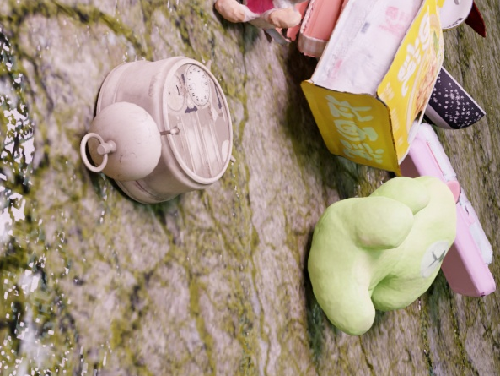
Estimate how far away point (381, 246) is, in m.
0.667
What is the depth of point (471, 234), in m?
0.899
